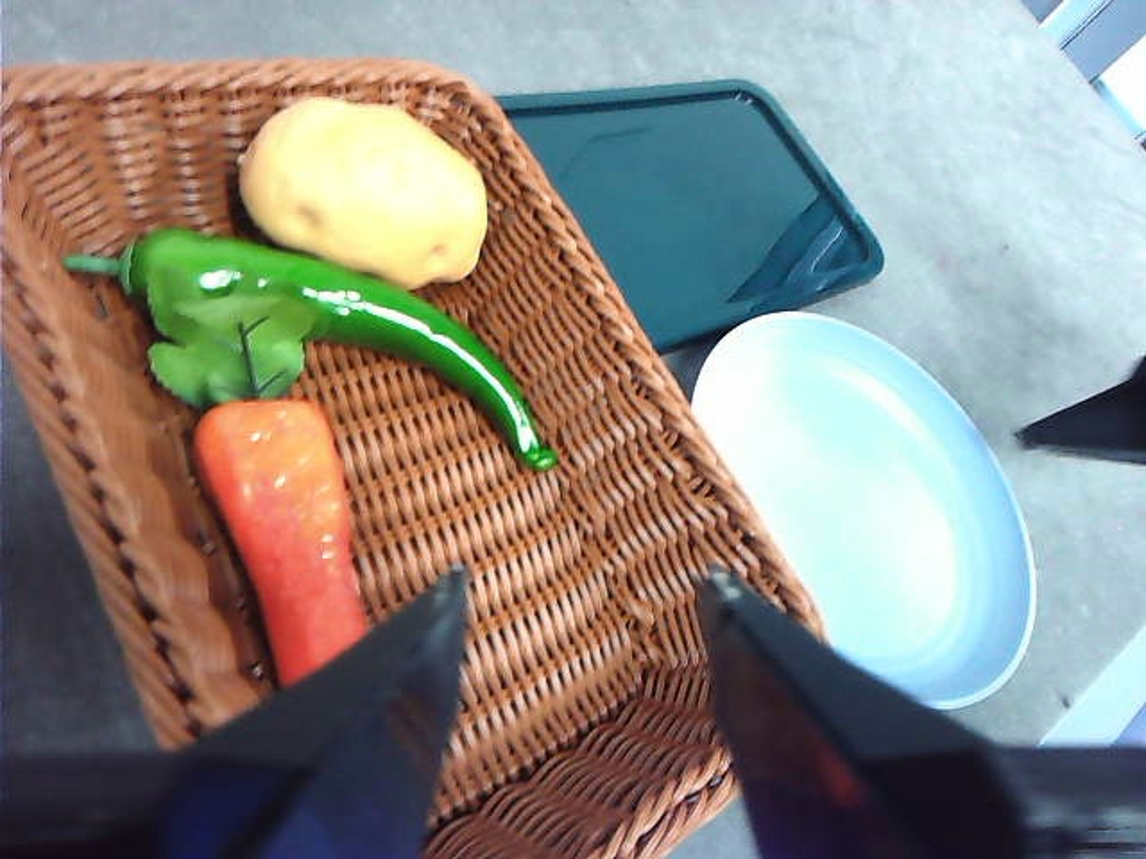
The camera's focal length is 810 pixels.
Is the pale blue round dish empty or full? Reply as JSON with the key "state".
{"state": "empty"}

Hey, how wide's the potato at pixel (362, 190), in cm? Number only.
6.1

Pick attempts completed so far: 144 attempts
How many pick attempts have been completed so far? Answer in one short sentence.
So far, 144 attempts have been completed.

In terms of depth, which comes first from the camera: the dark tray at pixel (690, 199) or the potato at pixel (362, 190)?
potato

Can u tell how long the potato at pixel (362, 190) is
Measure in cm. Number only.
8.9

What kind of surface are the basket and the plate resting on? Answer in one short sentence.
They are resting on a plain grey surface.

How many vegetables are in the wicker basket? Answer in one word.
Three

